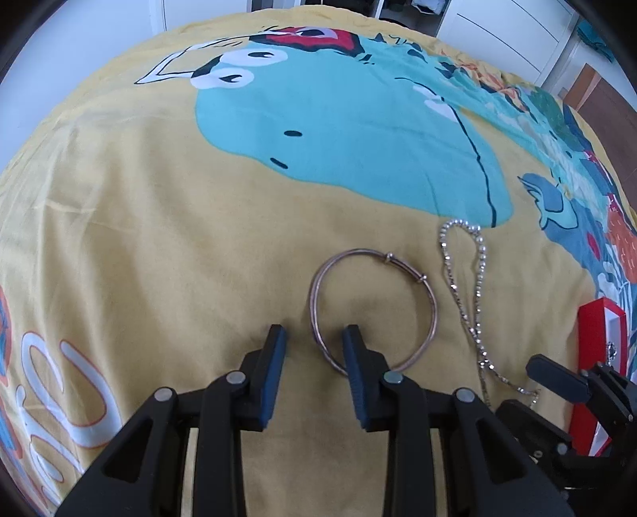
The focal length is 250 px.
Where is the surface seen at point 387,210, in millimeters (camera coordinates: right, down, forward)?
(44, -35, 141)

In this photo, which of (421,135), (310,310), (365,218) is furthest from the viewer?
(421,135)

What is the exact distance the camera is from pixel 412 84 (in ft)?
0.785

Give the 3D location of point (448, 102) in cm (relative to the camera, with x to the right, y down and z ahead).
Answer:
(17.7, -22.1, 23.5)

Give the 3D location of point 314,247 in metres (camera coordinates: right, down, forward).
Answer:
(0.000, -0.011, 0.128)

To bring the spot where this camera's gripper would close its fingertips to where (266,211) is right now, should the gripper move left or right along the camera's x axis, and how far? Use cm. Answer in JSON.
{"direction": "left", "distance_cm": 2.7}

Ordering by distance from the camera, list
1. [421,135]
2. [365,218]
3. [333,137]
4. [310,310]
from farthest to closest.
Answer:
[421,135] → [333,137] → [365,218] → [310,310]

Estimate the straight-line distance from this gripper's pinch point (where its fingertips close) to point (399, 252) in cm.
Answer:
6.5

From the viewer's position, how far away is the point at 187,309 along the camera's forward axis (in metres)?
0.107

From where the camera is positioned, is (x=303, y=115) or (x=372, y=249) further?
(x=303, y=115)

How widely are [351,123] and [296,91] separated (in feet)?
0.221

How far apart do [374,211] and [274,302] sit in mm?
78

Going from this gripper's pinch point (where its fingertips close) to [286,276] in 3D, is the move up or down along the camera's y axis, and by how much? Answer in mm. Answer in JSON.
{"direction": "up", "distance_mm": 30}

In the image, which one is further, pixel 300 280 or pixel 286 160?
pixel 286 160

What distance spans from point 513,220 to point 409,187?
0.109 metres

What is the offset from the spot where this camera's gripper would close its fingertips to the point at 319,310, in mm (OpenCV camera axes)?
(2, -14, -13)

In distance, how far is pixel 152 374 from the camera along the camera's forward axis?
9.2 centimetres

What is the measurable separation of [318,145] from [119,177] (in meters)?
0.147

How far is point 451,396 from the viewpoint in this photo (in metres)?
0.067

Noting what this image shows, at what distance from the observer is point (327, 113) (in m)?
0.174

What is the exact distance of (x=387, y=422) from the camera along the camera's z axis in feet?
0.210

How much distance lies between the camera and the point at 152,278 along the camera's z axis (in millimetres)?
108

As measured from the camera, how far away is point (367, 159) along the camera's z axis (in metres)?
0.157

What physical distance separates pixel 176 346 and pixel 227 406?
0.056m

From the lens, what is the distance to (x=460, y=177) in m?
0.168

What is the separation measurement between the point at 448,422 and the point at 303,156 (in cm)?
16.3
